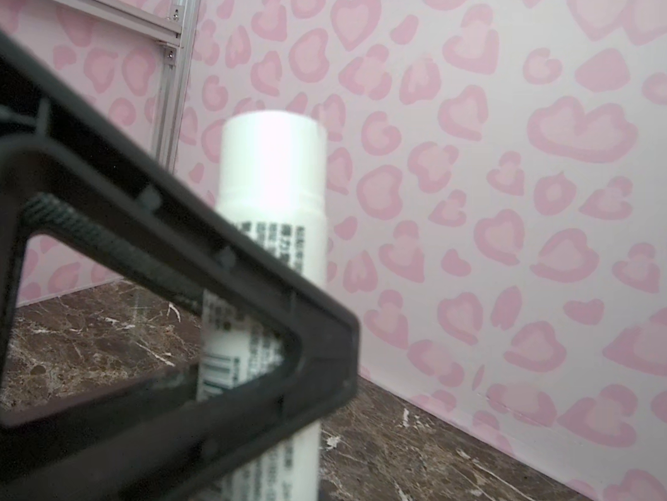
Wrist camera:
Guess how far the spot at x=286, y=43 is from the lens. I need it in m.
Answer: 0.654 m
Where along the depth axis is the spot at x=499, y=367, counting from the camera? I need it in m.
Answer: 0.611 m
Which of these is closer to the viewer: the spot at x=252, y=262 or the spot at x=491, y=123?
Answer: The spot at x=252, y=262
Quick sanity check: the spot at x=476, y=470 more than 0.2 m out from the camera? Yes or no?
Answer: Yes
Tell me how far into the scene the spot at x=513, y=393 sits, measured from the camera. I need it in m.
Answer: 0.609 m
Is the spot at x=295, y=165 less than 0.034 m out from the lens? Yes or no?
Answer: No
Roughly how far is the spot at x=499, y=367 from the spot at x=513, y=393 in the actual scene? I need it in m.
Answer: 0.034 m
